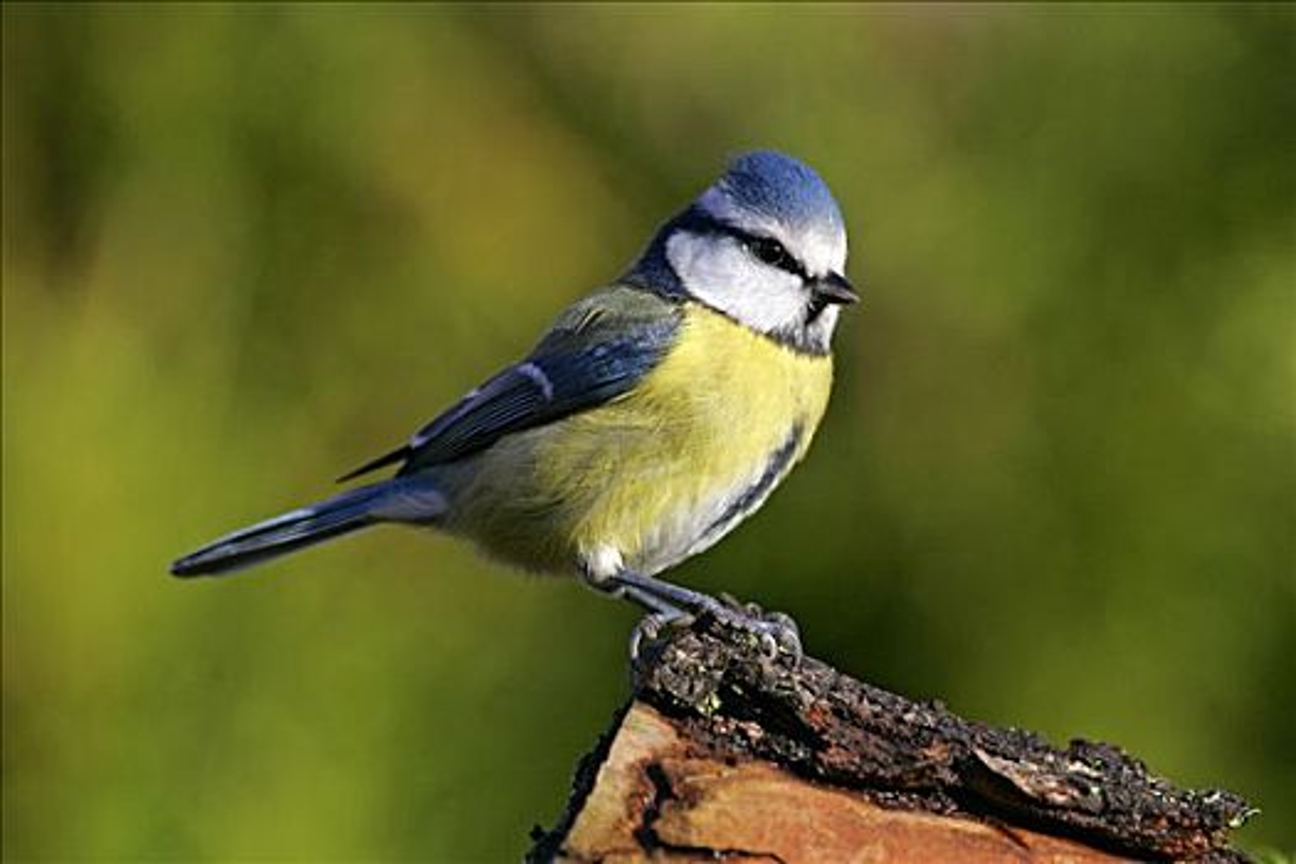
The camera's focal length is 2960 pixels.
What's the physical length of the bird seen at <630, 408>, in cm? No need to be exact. Maybe 11cm.
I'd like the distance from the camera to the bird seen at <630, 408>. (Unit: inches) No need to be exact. 18in, roughly.
